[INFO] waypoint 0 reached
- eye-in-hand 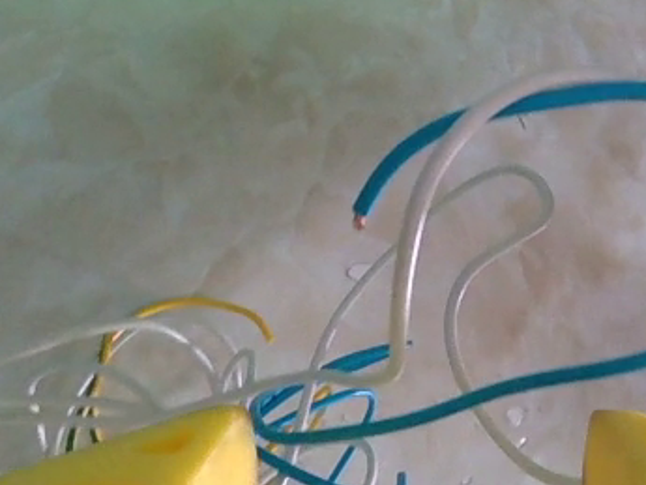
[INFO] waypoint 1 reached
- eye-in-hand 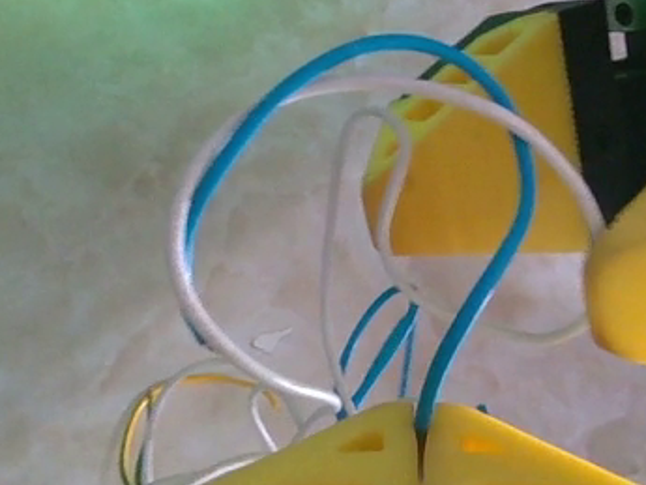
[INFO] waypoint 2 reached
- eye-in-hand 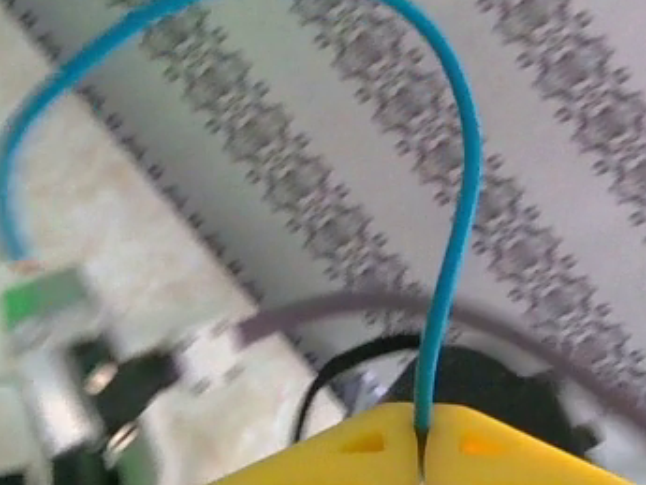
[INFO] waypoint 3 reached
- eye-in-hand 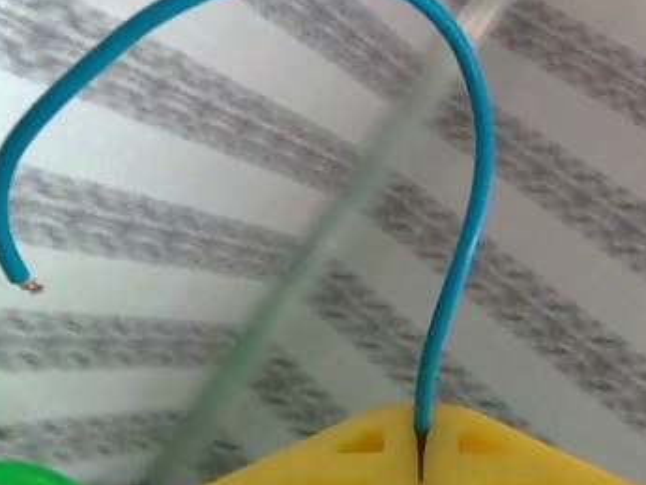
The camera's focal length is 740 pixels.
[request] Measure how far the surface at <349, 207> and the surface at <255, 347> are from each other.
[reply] Approx. 214 millimeters
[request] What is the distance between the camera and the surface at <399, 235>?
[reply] Approx. 897 millimeters
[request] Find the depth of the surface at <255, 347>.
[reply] Approx. 962 millimeters
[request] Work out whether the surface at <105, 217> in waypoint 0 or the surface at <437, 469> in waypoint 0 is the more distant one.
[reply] The surface at <437, 469> in waypoint 0
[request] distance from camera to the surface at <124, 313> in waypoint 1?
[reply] Approx. 234 millimeters
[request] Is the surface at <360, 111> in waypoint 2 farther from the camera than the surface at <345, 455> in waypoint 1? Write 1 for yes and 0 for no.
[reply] 1
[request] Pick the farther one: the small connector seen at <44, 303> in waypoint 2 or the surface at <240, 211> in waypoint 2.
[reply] The surface at <240, 211> in waypoint 2
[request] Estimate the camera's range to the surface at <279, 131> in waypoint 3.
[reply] Approx. 781 millimeters
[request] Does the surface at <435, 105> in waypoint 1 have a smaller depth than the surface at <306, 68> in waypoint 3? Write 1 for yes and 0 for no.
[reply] 1
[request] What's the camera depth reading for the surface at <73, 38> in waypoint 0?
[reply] Approx. 201 millimeters
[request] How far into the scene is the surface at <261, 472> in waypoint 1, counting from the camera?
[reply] Approx. 77 millimeters
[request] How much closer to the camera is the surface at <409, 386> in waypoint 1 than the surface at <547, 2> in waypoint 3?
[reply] 553 millimeters
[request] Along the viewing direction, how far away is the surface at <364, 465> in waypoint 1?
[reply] Approx. 77 millimeters
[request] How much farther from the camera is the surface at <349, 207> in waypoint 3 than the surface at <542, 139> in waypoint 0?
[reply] 618 millimeters
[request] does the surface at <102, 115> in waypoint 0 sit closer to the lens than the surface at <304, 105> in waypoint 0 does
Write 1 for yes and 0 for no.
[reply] 1
